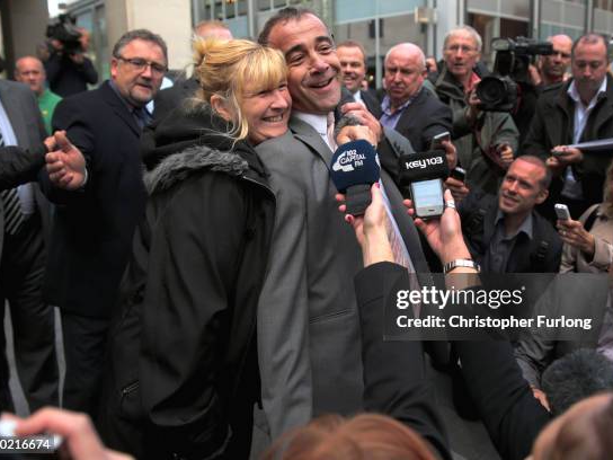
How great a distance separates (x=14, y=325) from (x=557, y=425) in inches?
111

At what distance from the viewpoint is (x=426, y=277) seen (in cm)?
138

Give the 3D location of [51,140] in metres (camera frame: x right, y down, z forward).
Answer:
(-0.94, -0.33, 2.38)

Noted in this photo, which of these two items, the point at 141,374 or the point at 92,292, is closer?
the point at 141,374

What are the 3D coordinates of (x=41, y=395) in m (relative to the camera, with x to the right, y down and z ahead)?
(-1.25, 0.78, 3.05)

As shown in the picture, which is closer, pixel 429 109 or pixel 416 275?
pixel 416 275

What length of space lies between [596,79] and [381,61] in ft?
33.3

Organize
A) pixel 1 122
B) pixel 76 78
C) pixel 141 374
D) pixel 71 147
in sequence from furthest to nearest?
pixel 76 78
pixel 1 122
pixel 71 147
pixel 141 374

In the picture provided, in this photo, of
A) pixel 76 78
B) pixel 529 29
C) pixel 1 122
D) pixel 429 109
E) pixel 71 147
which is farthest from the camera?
pixel 529 29

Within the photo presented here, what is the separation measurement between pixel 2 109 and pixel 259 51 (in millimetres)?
1830

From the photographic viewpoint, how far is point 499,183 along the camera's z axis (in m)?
3.86

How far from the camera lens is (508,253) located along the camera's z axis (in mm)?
3216

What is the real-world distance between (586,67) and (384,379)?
10.4 feet

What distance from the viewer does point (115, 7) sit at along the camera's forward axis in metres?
6.81

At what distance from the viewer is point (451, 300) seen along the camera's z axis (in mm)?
1289

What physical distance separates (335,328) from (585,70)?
287 centimetres

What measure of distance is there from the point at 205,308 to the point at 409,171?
60 centimetres

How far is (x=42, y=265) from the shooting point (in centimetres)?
301

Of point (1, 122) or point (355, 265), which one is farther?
point (1, 122)

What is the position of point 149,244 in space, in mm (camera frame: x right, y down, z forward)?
(-405, 36, 1656)

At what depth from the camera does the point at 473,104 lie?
364 centimetres

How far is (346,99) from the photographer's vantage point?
7.61 feet

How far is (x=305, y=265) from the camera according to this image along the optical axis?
5.20 feet
